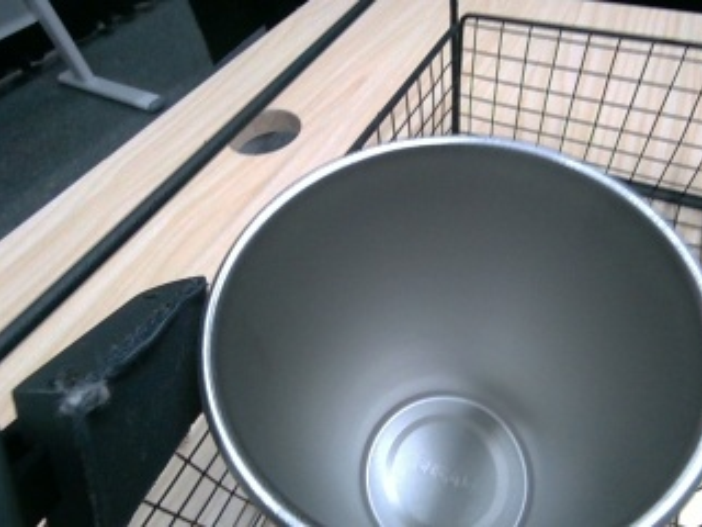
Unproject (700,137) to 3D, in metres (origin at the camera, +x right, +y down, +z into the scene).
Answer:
(0.205, -0.074, 0.261)

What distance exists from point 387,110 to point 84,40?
2315 millimetres

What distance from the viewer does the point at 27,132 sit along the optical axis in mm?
1668

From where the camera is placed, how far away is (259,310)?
0.304 ft

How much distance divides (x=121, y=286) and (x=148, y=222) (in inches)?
1.80

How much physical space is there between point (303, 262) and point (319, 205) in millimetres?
13

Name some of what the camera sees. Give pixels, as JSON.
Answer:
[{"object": "cup", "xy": [466, 352]}]

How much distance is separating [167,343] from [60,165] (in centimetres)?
170.4

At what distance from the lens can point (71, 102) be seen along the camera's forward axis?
1.755 metres

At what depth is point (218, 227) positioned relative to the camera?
0.273 meters

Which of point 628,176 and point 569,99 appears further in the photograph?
point 569,99

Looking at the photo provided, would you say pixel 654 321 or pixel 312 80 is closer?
pixel 654 321

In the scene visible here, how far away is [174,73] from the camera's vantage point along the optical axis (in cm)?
177.7

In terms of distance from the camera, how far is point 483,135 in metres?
0.291

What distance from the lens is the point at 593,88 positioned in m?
0.305

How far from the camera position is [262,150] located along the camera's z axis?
31.3 centimetres

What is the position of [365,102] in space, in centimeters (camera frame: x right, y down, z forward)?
(1.0, -11.2, 33.1)

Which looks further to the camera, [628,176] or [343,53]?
[343,53]
